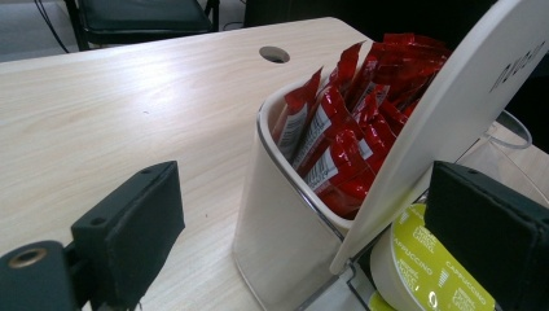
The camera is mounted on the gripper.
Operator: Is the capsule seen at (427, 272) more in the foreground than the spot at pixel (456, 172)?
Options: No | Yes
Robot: No
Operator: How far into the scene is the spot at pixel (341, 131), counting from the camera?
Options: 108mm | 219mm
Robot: 108mm
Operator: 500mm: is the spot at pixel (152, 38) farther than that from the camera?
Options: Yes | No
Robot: Yes
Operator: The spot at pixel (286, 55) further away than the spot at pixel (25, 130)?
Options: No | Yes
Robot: Yes
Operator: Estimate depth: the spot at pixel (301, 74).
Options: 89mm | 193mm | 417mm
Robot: 417mm
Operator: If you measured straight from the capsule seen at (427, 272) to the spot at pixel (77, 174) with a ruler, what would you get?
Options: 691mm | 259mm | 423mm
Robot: 259mm
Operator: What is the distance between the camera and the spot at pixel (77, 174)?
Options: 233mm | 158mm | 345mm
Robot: 233mm
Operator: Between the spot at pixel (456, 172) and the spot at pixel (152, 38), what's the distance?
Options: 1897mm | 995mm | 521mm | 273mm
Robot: 995mm
